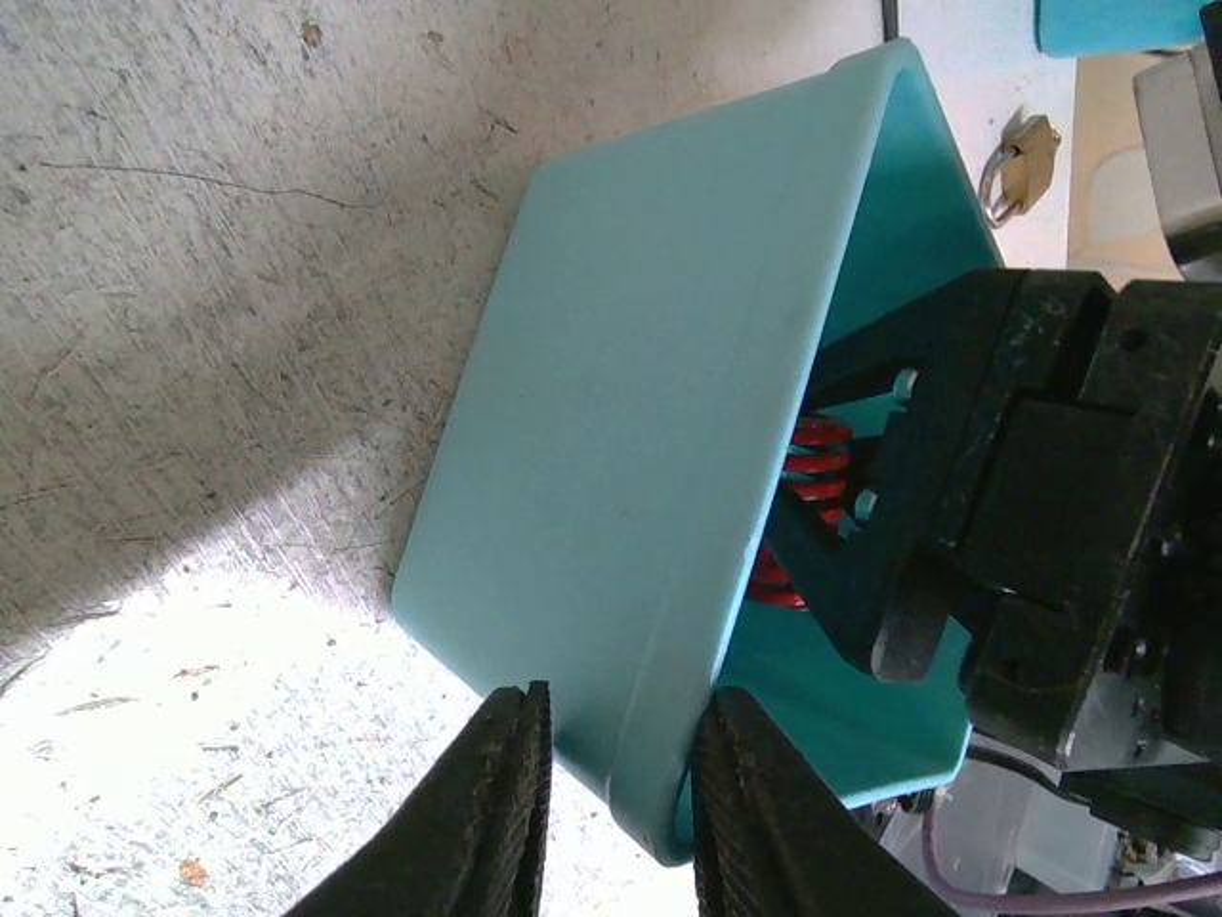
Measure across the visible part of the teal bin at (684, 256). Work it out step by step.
Actual size ≈ 10.2 cm
Edges: (667, 862), (716, 107)
Apparent size = √((716 − 667)² + (862 − 107)²) = 757 px
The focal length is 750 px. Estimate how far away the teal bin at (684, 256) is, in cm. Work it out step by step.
Distance from the camera = focal length × actual size ÷ apparent size = 750 × 10.2 ÷ 757 = 10.1 cm
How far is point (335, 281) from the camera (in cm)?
11.8
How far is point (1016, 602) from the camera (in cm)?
10.6
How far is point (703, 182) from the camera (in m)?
0.106
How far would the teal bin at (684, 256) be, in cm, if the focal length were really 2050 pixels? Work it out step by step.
Distance from the camera = focal length × actual size ÷ apparent size = 2050 × 10.2 ÷ 757 = 27.6 cm
